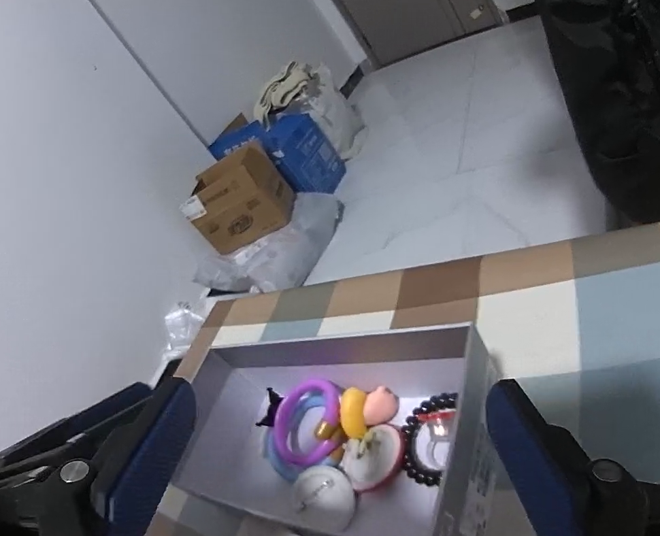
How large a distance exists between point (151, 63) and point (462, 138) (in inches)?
42.35

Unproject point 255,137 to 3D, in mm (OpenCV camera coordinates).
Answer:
(-238, -413, 1275)

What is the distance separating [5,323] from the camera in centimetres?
78.6

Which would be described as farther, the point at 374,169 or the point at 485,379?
the point at 374,169

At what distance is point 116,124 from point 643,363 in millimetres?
1321

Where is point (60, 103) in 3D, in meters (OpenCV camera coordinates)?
(-0.767, -0.466, 0.945)

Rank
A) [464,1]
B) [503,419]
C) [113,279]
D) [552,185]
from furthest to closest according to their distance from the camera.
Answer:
[464,1] > [113,279] > [552,185] > [503,419]

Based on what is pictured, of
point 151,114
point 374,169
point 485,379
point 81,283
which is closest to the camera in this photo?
point 485,379

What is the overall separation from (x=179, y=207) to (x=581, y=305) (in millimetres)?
1243

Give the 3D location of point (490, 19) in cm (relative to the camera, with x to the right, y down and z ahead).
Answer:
(88.6, -138.9, 191.6)

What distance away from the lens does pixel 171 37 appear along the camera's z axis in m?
1.28

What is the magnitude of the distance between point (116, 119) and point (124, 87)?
0.12 meters

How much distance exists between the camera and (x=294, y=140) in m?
1.33

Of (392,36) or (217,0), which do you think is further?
(392,36)

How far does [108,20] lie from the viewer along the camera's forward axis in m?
1.07

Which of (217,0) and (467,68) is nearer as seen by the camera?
(217,0)

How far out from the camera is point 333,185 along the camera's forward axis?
1460 millimetres

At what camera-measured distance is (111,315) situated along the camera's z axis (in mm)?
1031

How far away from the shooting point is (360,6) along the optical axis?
2.11 metres

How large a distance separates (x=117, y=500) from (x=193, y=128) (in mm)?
1457

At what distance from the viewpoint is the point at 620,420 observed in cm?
15.1

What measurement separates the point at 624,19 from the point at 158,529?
52.9cm

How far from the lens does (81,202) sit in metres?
0.99
